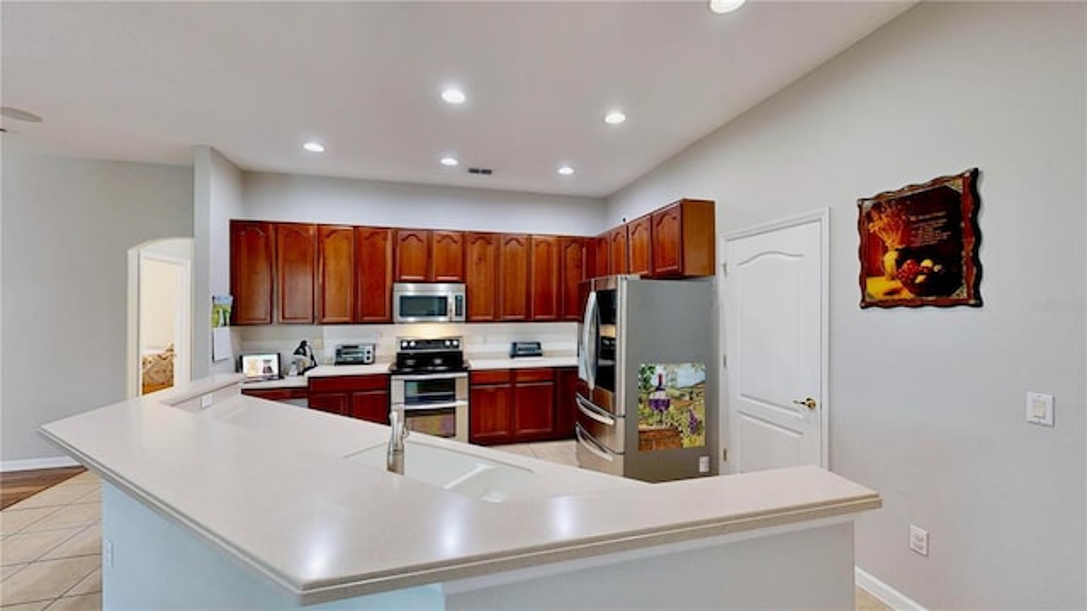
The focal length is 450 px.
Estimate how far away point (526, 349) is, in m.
5.258
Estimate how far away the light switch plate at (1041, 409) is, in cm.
166.6
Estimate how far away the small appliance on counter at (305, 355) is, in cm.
455.9
